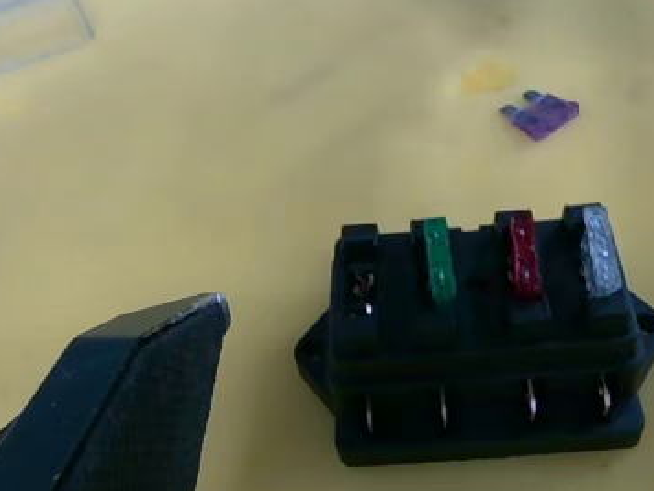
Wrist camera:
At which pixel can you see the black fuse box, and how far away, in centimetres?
(x=487, y=326), 13.7 centimetres
